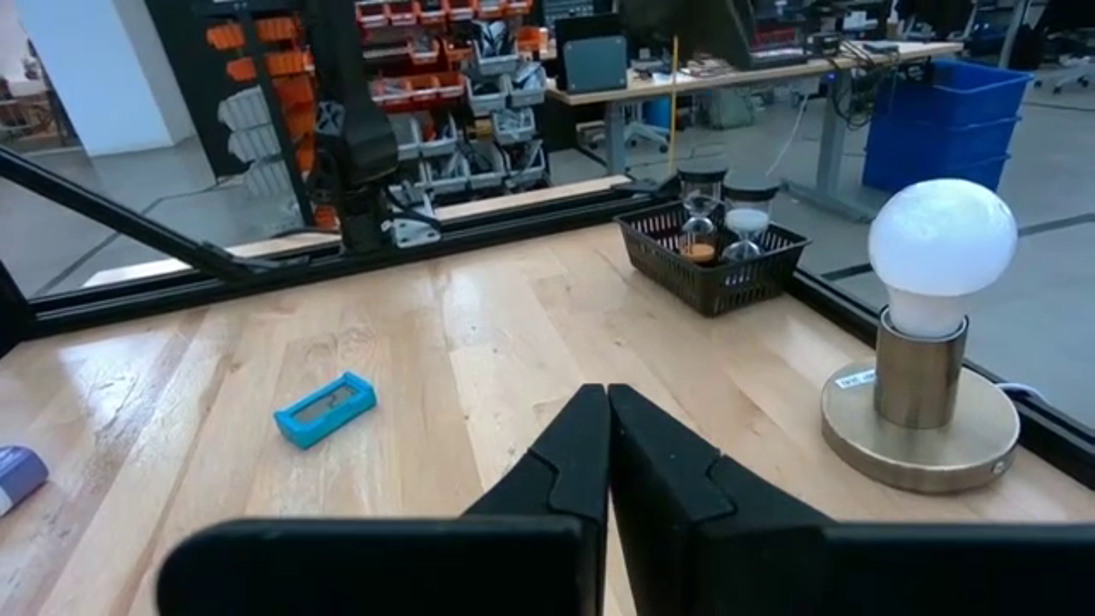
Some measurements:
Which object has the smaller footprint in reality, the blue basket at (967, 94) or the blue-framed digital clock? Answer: The blue-framed digital clock
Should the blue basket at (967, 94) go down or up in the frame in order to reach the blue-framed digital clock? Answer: Down
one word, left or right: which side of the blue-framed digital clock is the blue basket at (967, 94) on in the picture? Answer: Right
